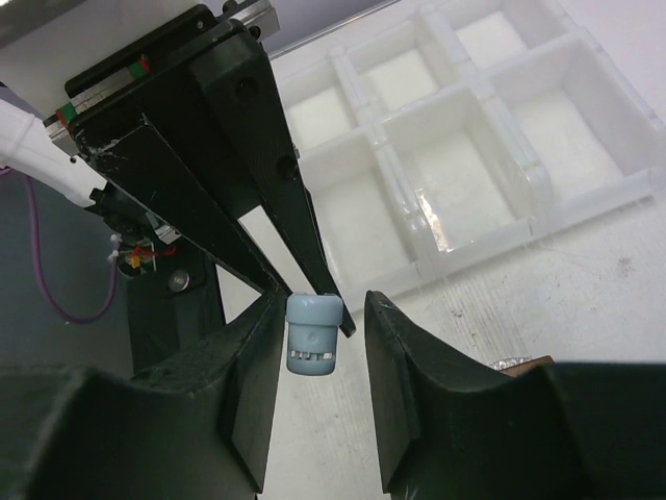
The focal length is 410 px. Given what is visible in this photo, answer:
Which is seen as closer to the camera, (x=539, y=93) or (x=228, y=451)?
(x=228, y=451)

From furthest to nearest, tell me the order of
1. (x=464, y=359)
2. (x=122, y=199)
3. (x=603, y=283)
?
(x=122, y=199)
(x=603, y=283)
(x=464, y=359)

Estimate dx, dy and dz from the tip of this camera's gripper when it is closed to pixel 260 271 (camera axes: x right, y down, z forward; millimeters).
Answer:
(-24, -10, 7)

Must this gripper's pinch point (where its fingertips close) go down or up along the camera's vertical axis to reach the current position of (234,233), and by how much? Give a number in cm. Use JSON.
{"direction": "up", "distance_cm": 2.4}

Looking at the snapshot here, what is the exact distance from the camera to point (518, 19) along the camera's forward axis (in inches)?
20.53

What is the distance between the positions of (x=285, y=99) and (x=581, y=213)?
40.9 centimetres

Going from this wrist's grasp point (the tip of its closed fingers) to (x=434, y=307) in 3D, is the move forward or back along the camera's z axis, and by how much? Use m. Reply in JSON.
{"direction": "forward", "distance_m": 0.300}

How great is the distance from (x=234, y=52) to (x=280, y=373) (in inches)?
16.07

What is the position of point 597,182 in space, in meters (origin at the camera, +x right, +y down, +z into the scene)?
(0.292, -0.072, 0.443)

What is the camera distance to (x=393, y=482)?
0.284 feet

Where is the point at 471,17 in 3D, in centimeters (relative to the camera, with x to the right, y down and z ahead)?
(19.4, -31.7, 55.7)

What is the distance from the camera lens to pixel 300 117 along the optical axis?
0.59 metres

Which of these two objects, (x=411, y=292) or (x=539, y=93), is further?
(x=539, y=93)

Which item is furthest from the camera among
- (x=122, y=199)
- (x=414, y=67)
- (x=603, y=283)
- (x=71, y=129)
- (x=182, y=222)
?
(x=414, y=67)

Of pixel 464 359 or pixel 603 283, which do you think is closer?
pixel 464 359

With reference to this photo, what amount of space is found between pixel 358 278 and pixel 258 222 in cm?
16.3

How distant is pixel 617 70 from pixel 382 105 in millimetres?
267

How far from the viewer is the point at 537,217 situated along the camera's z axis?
40.5cm

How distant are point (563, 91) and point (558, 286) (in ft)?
0.79

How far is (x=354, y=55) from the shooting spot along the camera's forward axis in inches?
22.16

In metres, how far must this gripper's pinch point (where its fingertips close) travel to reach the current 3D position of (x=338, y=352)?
0.33

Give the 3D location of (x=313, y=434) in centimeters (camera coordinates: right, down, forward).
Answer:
(-1.8, 20.0, 43.9)

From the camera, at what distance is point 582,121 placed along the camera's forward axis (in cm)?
46.9

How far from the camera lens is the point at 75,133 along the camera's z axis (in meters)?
0.11

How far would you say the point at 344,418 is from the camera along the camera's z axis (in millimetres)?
435

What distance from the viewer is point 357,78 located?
0.49 m

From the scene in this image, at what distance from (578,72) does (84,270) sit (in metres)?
0.70
